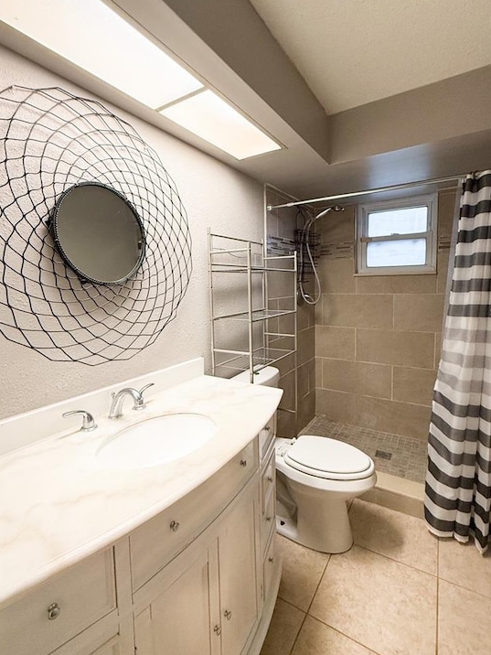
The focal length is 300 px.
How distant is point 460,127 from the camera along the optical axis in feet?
4.58

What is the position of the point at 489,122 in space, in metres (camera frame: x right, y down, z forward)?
(1.12, -0.95, 1.33)

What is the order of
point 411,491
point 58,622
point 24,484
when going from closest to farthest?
point 58,622, point 24,484, point 411,491

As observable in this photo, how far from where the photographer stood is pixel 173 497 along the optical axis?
0.71 metres

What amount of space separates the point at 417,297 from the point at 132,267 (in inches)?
89.0

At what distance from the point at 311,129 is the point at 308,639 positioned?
2285 mm

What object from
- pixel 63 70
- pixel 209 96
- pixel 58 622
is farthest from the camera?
pixel 209 96

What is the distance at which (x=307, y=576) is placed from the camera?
5.12 feet

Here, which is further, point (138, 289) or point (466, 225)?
point (466, 225)

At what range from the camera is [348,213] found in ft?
8.69

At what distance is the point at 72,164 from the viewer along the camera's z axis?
3.42 feet

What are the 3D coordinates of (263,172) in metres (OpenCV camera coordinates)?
(0.12, -1.02, 1.91)

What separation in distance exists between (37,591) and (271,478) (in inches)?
36.8

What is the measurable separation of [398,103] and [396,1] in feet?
1.87

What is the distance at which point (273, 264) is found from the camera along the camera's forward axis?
7.70ft

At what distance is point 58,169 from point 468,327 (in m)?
1.98

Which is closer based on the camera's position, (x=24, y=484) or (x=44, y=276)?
(x=24, y=484)

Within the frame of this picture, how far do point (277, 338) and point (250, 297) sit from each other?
0.77 metres

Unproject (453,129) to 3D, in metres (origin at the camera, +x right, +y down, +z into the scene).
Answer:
(1.01, -0.96, 1.41)

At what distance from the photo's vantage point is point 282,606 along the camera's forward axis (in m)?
1.42

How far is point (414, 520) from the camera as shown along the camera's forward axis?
1884mm

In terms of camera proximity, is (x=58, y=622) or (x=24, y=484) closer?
(x=58, y=622)

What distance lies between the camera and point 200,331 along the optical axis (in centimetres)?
165
